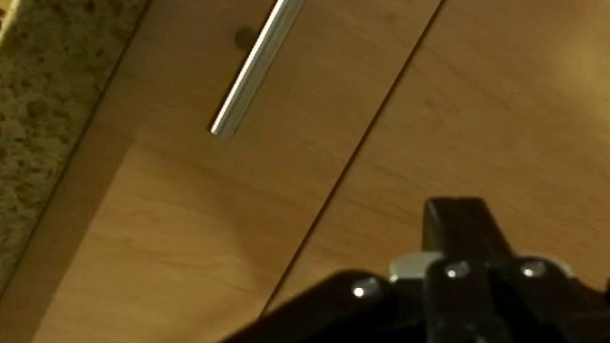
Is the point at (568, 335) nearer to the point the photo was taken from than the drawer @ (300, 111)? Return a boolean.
True

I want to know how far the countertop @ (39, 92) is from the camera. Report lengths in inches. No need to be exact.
10in.

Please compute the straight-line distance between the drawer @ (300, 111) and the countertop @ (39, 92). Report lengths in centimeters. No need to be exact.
12cm.

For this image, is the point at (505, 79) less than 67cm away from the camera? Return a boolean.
True

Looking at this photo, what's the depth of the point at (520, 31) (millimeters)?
341mm.

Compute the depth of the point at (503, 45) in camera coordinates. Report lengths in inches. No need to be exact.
13in.

